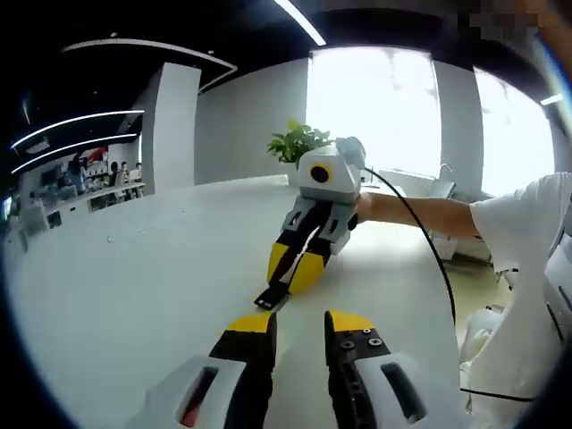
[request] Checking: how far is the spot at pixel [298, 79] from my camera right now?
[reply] Seen from the camera, the spot at pixel [298, 79] lies at a depth of 2.120 m.
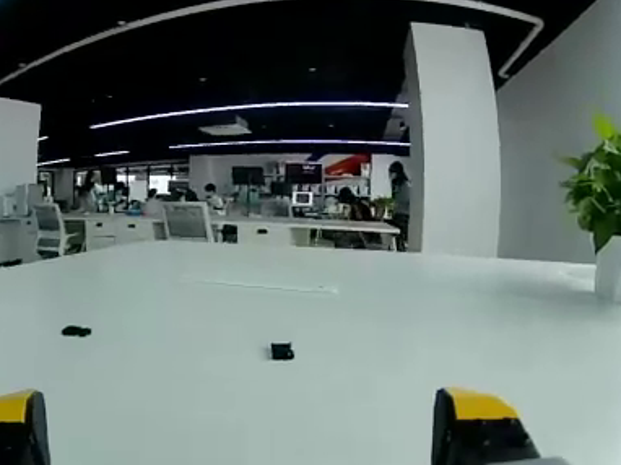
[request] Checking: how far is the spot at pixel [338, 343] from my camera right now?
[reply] Seen from the camera, the spot at pixel [338, 343] lies at a depth of 0.382 m.
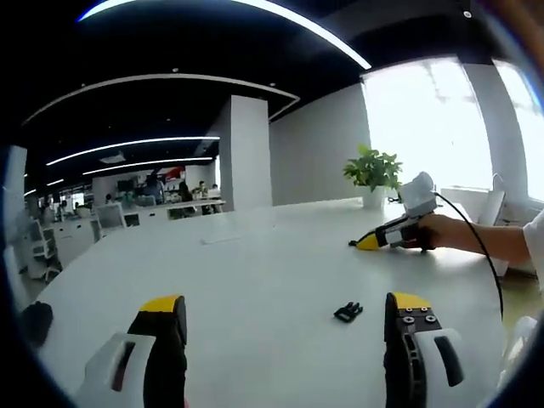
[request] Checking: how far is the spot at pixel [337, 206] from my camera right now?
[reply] Seen from the camera, the spot at pixel [337, 206] lies at a depth of 1.004 m.
